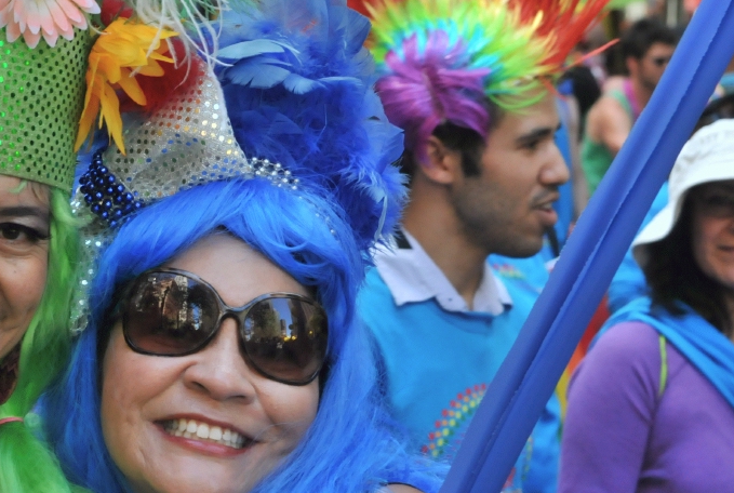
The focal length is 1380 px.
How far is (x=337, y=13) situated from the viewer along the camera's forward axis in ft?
6.94

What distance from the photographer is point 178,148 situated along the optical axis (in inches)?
79.4

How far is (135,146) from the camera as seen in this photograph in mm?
2053

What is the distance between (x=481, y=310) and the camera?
344 cm

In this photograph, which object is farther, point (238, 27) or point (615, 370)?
point (615, 370)

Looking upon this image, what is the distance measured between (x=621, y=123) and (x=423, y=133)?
369 centimetres

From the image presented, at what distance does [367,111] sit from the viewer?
6.98 feet

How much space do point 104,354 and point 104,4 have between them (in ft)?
1.73

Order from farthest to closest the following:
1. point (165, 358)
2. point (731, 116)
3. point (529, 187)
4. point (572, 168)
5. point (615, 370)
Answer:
1. point (572, 168)
2. point (731, 116)
3. point (529, 187)
4. point (615, 370)
5. point (165, 358)

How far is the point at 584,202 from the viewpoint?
7.10m

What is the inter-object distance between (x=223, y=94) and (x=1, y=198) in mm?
373

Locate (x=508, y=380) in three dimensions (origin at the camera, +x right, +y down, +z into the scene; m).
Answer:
(0.17, 0.16, 1.69)

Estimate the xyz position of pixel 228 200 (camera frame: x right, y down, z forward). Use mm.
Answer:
(-202, -67, 1996)

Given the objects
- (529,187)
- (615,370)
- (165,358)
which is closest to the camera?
(165,358)

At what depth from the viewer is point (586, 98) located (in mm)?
7864

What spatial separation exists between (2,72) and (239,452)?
2.07ft

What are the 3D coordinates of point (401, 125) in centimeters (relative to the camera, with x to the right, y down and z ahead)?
(9, -31, 361)

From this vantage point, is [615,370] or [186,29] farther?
[615,370]

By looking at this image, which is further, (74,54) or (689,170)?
(689,170)

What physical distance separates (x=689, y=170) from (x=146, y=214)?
167 centimetres

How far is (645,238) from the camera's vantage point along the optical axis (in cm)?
329

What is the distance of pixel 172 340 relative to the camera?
6.37 feet

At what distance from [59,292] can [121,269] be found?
0.34 ft
